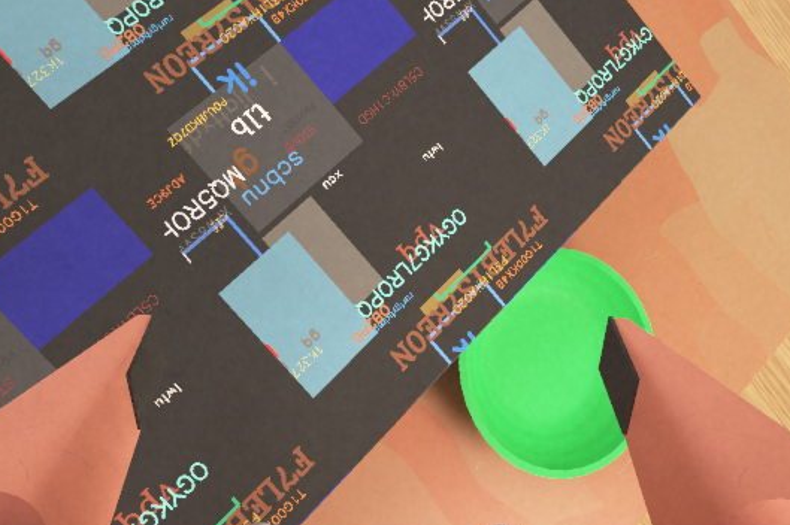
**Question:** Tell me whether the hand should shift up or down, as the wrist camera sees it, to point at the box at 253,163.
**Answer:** up

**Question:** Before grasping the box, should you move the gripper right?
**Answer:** No.

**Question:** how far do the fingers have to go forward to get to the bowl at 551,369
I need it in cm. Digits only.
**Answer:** 9.5

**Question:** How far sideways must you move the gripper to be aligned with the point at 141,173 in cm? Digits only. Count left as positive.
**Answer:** 6.5

